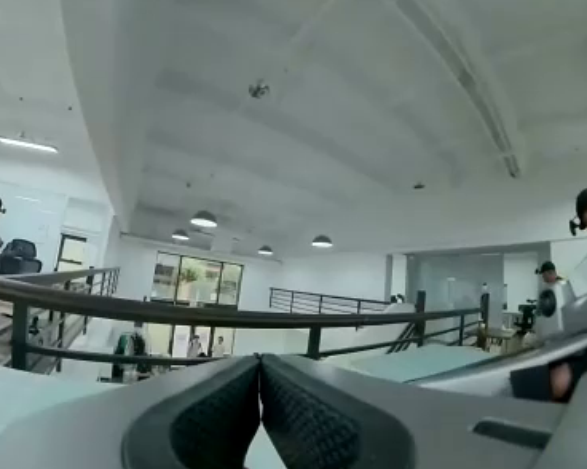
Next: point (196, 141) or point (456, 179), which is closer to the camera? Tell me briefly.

Point (196, 141), I think.

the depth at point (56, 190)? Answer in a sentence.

The depth is 347 cm.

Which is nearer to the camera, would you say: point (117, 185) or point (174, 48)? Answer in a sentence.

That would be point (174, 48).

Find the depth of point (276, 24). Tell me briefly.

200 cm from the camera.

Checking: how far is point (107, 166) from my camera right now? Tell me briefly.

Estimated at 208 cm.

